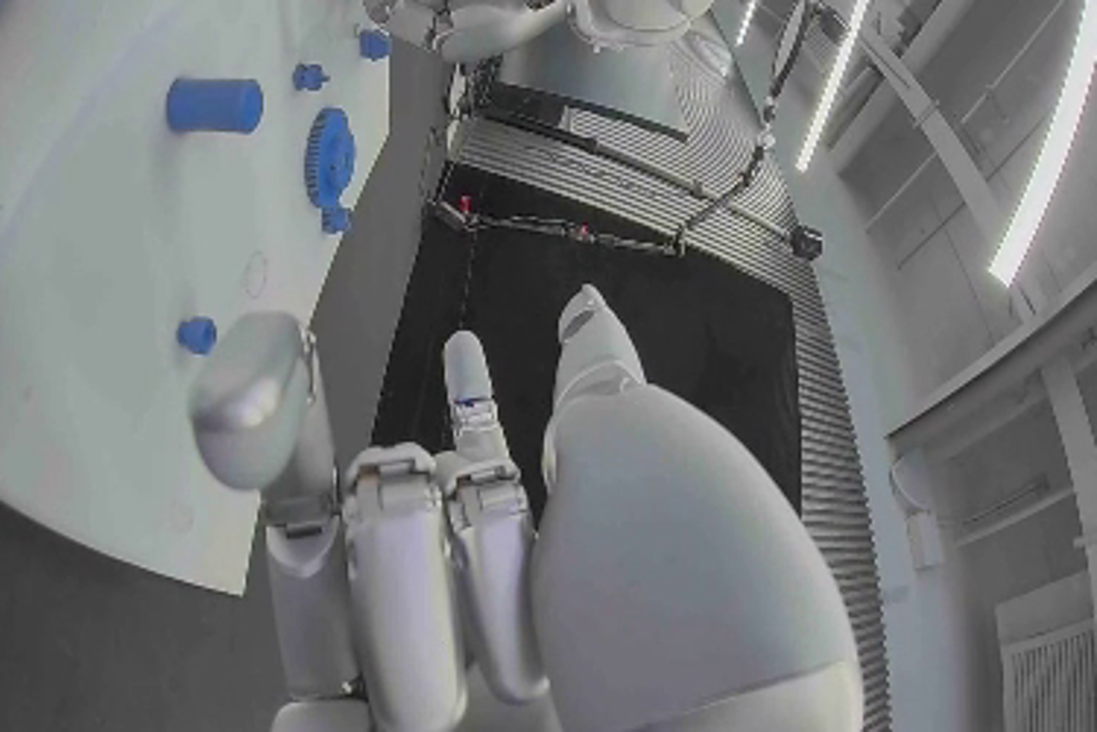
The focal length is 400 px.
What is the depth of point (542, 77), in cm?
60.5
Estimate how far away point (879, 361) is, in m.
2.047
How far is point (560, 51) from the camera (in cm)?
65.7
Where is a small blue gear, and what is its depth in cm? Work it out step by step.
Pixel: (329, 168)
Edge pixels: (330, 109), (330, 206)
Apparent size = 206 − 109 = 97 px
Real size ≈ 5.7 cm
Depth = focal length × real size ÷ apparent size = 400 × 5.7 ÷ 97 = 23.5 cm
